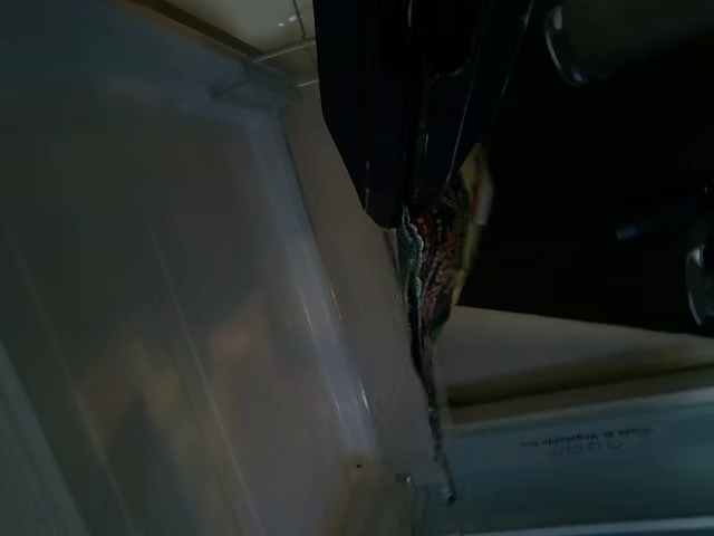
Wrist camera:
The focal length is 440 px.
At what distance from the camera does the spot at pixel (357, 443) appear? Answer in cm.
47.7

How far from the spot at pixel (341, 497) is the spot at pixel (613, 390)? Answer in cm.
48.2

In this image, which is closer: the spot at pixel (601, 440) or the spot at pixel (230, 121)?
spot at pixel (230, 121)

